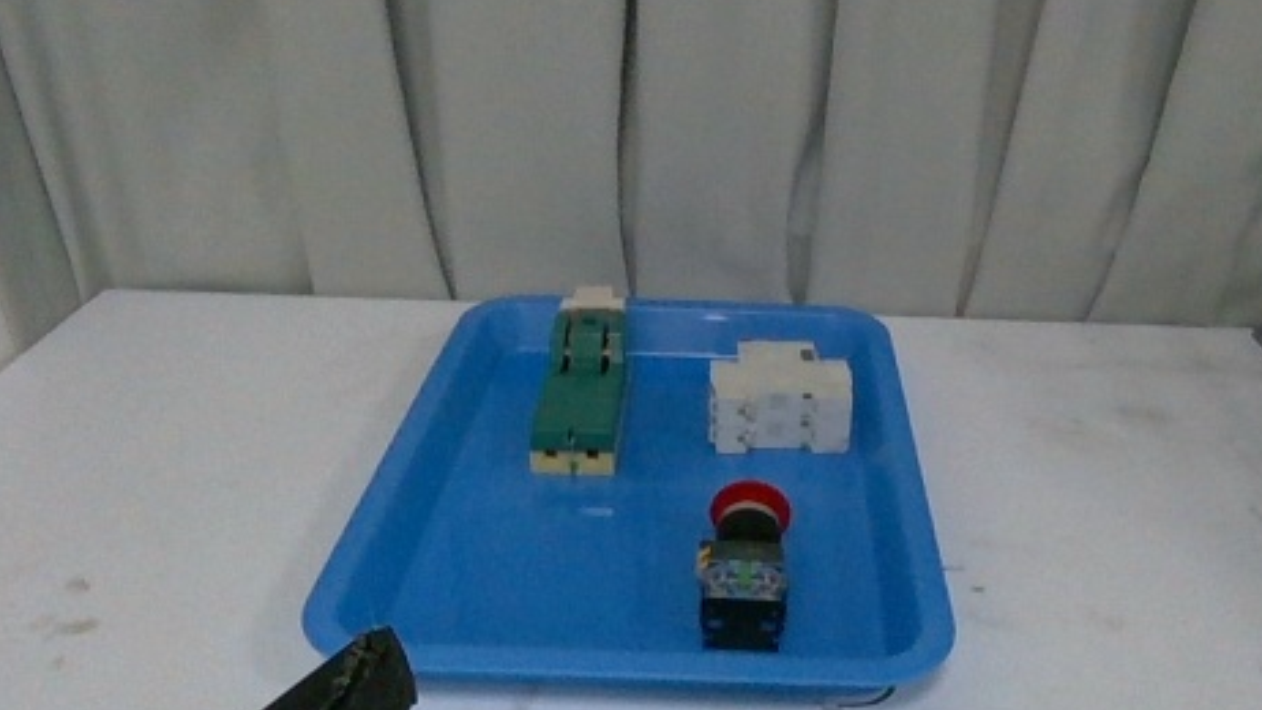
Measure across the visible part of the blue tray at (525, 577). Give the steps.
Physical size ≈ 26.3 cm
Edge pixels: (369, 483), (926, 505)
Apparent size = sqrt((926 - 369)^2 + (505 - 483)^2) = 557 px
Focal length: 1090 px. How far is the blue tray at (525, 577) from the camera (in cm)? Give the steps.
Distance = focal length * physical size / apparent size = 1090 * 26.3 / 557 = 51.5 cm
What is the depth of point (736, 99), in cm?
65.5
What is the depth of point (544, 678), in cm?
41.7
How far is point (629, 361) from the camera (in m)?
0.681
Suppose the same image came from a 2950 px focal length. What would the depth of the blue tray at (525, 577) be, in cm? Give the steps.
Distance = focal length * physical size / apparent size = 2950 * 26.3 / 557 = 139.3 cm
